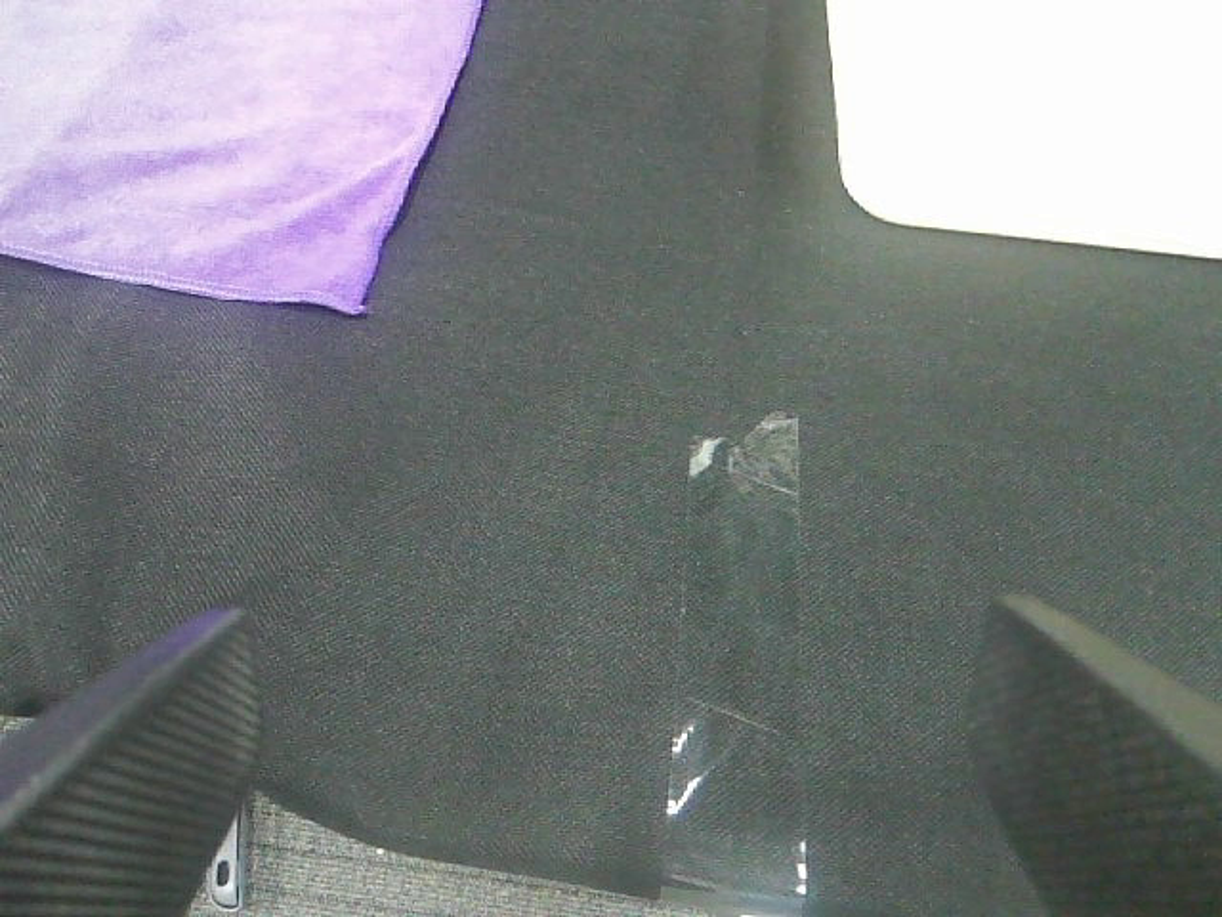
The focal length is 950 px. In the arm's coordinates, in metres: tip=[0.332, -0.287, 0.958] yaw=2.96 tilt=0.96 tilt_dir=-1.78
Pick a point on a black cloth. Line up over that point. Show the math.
Black cloth: pixel (634, 262)
Where the gripper would land: (561, 913)
Error right in the image ≈ 0.027 m
Error up in the image ≈ 0.259 m
Image right, in the arm's axes = (cos(yaw), sin(yaw)) = (cos(2.96), sin(2.96)) = (-0.984, 0.181)
Image up, in the arm's axes = (-sin(yaw), cos(yaw)) = (-0.181, -0.984)
Move = error right × image right + error up × image up = 0.027 × (-0.984, 0.181) + 0.259 × (-0.181, -0.984) = (-0.073, -0.250) m
Target = tip + move = (0.332, -0.287) + (-0.073, -0.250) = (0.259, -0.537) m
Length of the move = √((-0.073)² + (-0.250)²) = 0.260 m
Already lined up (within 0.02 m)? 0.260 ≥ 0.02, so no
